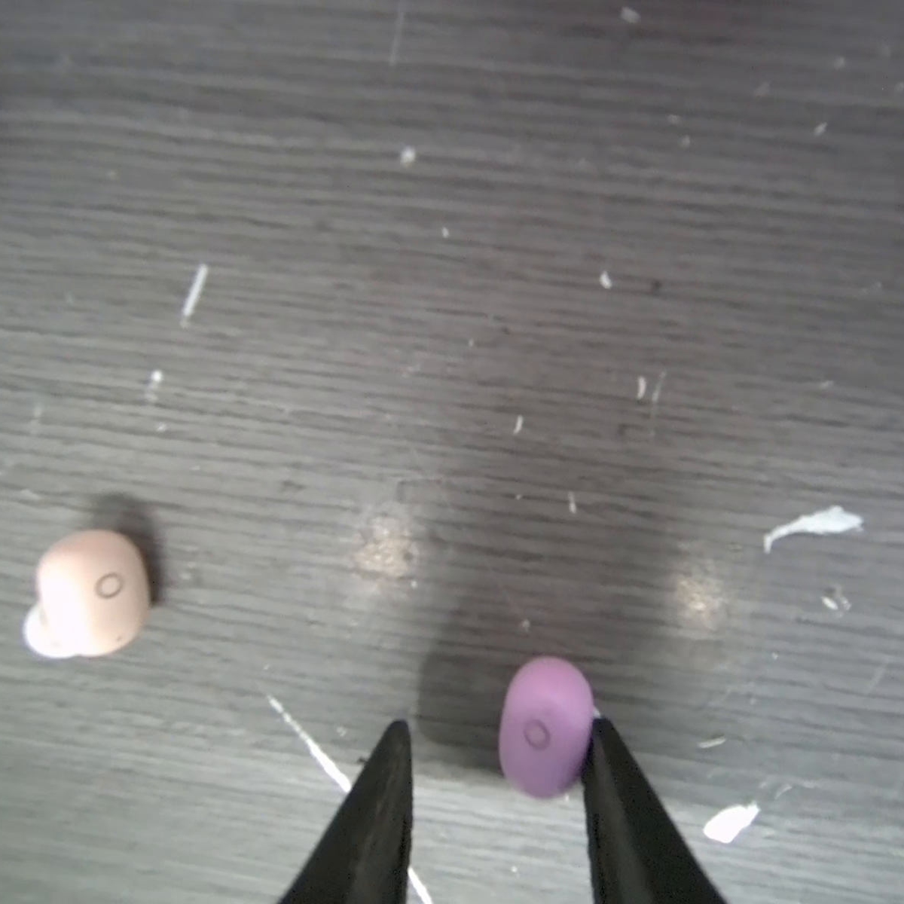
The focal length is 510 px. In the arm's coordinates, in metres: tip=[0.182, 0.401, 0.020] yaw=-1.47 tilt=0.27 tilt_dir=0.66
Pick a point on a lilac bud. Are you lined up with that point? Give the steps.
Lilac bud: pixel (546, 728)
Where the gripper would land: (495, 746)
Error right in the picture ≈ 0.010 m
Error up in the picture ≈ 0.008 m
Picture right, in the arm's axes = (cos(yaw), sin(yaw)) = (cos(-1.47), sin(-1.47)) = (0.101, -0.995)
Picture up, in the arm's axes = (-sin(yaw), cos(yaw)) = (0.995, 0.101)
Move = error right × picture right + error up × picture up = 0.010 × (0.101, -0.995) + 0.008 × (0.995, 0.101) = (0.009, -0.009) m
Goal = tip + move = (0.182, 0.401) + (0.009, -0.009) = (0.191, 0.392) m
Distance to move = √(0.009² + (-0.009)²) = 0.013 m
Lined up (within 0.02 m)? 0.013 < 0.02, so yes
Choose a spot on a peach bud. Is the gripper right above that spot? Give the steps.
Peach bud: pixel (87, 592)
Where the gripper would land: (495, 746)
Error right in the picture ≈ -0.070 m
Error up in the picture ≈ 0.029 m
Picture right, in the arm's axes = (cos(yaw), sin(yaw)) = (cos(-1.47), sin(-1.47)) = (0.101, -0.995)
Picture up, in the arm's axes = (-sin(yaw), cos(yaw)) = (0.995, 0.101)
Move = error right × picture right + error up × picture up = -0.070 × (0.101, -0.995) + 0.029 × (0.995, 0.101) = (0.022, 0.073) m
Goal = tip + move = (0.182, 0.401) + (0.022, 0.073) = (0.204, 0.474) m
Distance to move = √(0.022² + 0.073²) = 0.076 m
Lined up (within 0.02 m)? 0.076 ≥ 0.02, so no
